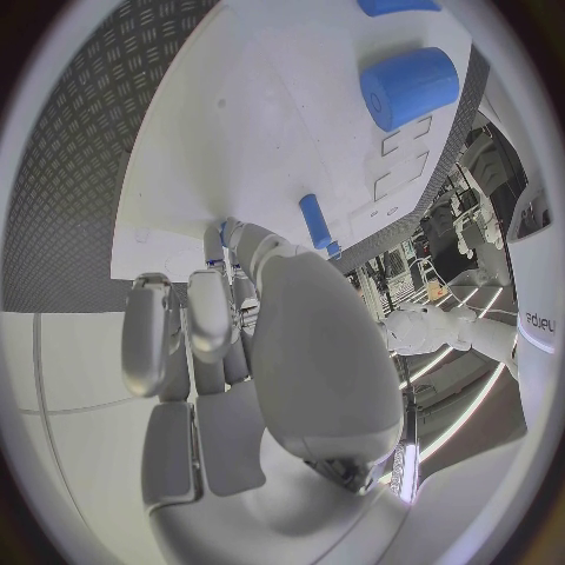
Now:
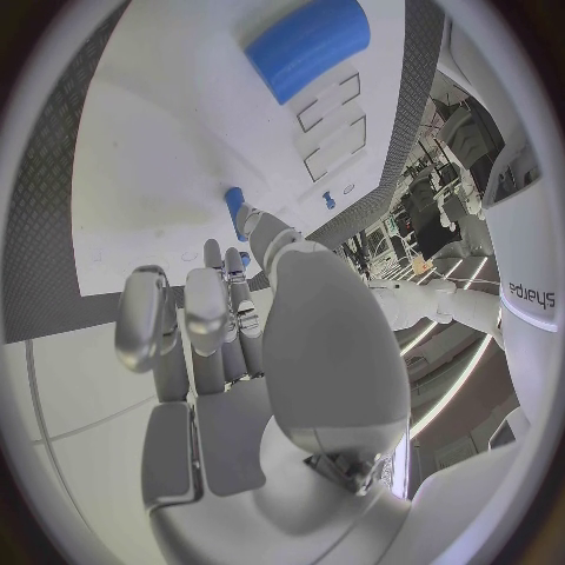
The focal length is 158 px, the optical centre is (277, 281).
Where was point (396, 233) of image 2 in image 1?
[412, 256]
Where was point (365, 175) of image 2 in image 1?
[406, 200]
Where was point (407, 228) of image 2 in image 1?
[425, 252]
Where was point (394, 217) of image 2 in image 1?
[412, 239]
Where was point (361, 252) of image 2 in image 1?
[383, 272]
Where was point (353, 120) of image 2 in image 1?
[419, 154]
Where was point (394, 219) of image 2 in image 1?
[412, 241]
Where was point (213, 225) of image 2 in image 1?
[273, 227]
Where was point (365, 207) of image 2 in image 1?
[396, 229]
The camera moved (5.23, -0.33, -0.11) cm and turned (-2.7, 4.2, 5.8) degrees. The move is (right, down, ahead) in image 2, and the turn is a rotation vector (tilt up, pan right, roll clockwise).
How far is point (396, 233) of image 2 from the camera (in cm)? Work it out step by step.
Same point in image 1: (412, 256)
Lens distortion: too large to triangulate
Depth by eye ≈ 221.8 cm
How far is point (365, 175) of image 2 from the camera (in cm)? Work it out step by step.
Same point in image 1: (406, 200)
Lens distortion: too large to triangulate
Depth by eye ≈ 22.8 cm
